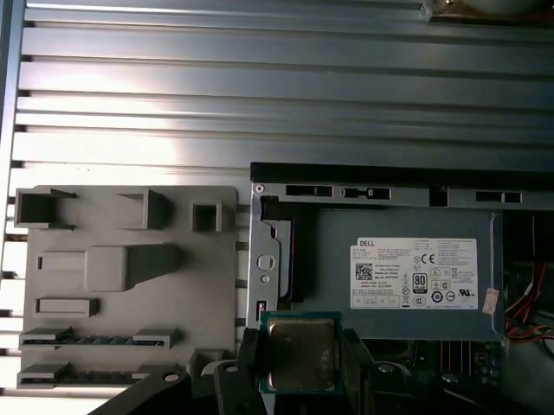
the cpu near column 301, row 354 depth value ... 15.3 centimetres.
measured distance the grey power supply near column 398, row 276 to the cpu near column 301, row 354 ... 8.5 centimetres.
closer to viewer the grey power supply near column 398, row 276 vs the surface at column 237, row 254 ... The grey power supply near column 398, row 276.
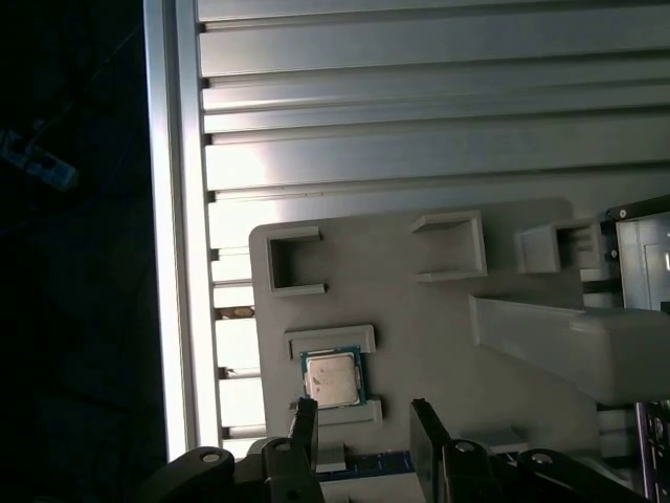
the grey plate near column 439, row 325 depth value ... 27.2 centimetres.
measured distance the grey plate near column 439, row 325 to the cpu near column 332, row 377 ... 7.8 centimetres.
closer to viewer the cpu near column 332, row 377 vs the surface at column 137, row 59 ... The cpu near column 332, row 377.
